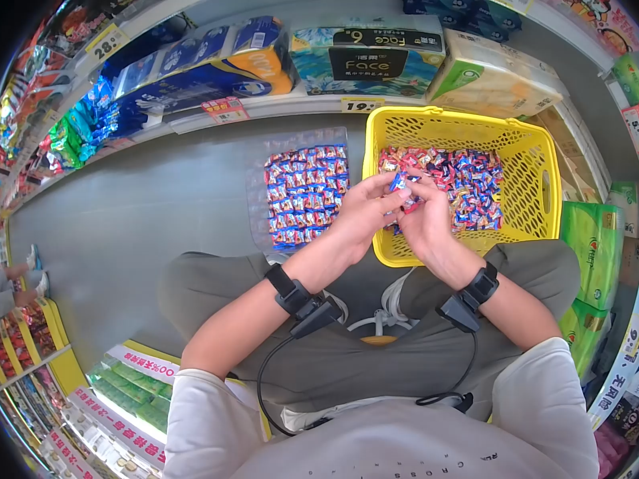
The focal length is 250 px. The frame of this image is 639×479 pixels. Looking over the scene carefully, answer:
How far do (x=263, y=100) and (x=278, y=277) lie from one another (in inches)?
18.56

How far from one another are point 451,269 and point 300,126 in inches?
21.73

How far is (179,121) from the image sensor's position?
57.5 cm

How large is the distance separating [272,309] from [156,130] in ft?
2.312

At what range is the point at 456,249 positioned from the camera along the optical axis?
283 mm

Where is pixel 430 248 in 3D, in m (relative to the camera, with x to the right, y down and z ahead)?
(0.146, 0.011, 0.304)

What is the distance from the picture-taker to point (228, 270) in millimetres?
344

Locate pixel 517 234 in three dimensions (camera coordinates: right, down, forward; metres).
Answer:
(0.526, -0.020, 0.498)

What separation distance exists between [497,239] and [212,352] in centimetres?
65.7

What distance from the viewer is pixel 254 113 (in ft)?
1.838

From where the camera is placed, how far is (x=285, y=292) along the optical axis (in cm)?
27.5

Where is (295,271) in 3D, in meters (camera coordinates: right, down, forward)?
(-0.028, 0.037, 0.282)

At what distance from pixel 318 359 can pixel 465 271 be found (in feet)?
0.889

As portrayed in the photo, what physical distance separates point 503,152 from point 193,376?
2.765 ft

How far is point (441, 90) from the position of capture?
0.402 m

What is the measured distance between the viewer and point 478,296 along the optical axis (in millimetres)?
270

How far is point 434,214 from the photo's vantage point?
29.9 centimetres

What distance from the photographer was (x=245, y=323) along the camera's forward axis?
261 millimetres
